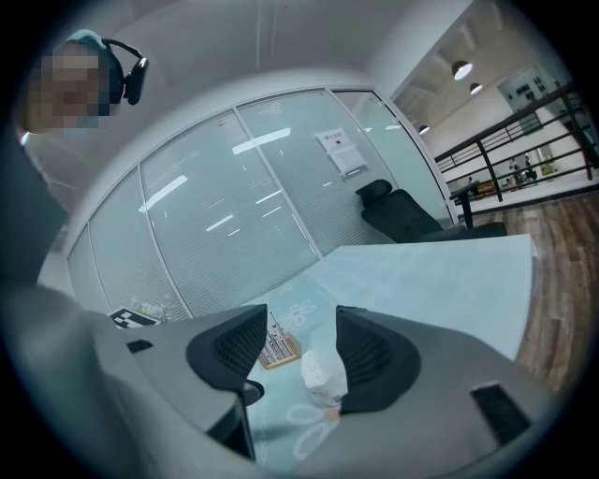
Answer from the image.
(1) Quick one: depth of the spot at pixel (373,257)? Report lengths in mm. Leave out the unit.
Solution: 557
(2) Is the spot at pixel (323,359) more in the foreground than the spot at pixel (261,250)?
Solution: Yes.
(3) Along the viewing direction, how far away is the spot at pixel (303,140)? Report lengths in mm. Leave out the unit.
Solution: 1110
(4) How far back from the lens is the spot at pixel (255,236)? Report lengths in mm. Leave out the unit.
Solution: 970
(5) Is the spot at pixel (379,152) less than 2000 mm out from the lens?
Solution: Yes.
